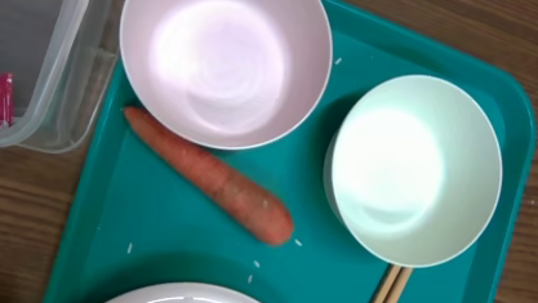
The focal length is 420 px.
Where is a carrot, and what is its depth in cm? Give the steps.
Position in the image: (249, 204)
Endpoints: (133, 107), (289, 236)
Size in pixels = √((289 − 133)² + (236 − 107)²) = 202 px
True size ≈ 12.6 cm
Distance from the camera = focal length × true size ÷ size in pixels = 420 × 12.6 ÷ 202 = 26.2 cm
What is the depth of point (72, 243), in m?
0.25
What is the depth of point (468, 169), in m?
0.28
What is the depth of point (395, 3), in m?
0.31
